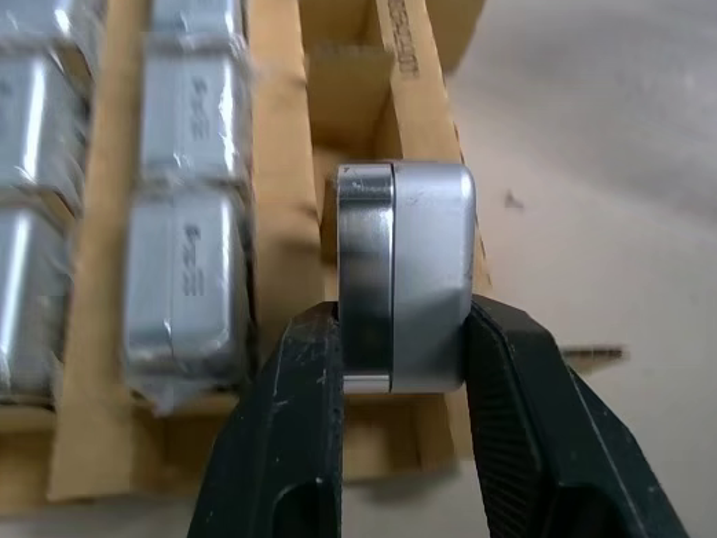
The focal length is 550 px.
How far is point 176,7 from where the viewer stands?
0.149m

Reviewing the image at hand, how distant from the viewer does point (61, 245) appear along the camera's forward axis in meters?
0.123

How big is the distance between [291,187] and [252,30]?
0.058 m

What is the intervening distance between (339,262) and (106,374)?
6.0 centimetres

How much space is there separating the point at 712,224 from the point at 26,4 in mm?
235

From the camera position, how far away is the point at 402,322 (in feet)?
0.302

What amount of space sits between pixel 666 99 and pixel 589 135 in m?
0.046

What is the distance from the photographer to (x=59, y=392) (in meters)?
0.113

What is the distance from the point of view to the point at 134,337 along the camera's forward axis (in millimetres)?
108

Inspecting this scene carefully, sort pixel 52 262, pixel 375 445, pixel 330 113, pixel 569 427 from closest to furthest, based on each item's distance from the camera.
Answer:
pixel 569 427
pixel 52 262
pixel 375 445
pixel 330 113

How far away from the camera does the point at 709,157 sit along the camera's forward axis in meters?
0.220

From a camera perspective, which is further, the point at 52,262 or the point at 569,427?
the point at 52,262

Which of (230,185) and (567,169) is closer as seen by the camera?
(230,185)

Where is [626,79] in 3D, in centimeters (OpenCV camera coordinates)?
(11.4, -8.1, 23.3)

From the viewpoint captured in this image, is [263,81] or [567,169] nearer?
[263,81]

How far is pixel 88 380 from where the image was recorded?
0.373 feet

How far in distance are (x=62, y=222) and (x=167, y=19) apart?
0.063 m

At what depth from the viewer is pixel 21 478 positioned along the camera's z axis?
0.129 m

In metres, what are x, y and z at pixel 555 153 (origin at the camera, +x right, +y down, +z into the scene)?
(0.075, -0.044, 0.208)

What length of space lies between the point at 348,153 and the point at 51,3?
96 mm

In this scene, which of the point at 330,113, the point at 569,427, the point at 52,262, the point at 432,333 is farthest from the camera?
the point at 330,113

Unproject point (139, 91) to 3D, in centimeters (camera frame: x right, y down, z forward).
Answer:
(-5.9, -4.8, 14.6)

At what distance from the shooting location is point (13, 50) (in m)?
0.136
